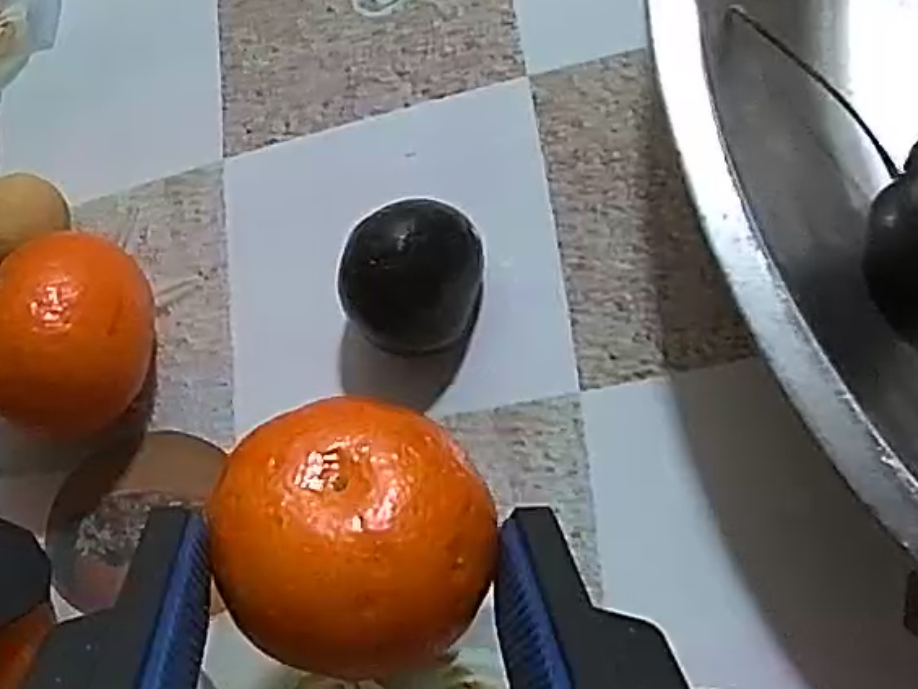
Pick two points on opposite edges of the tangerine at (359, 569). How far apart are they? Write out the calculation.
Actual span ≈ 3.5 cm
Edge pixels: (318, 402), (386, 674)
Span in the image = √((386 − 318)² + (674 − 402)²) = 280 px
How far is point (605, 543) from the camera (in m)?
0.156
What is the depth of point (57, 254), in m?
0.184
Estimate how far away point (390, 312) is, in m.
0.164
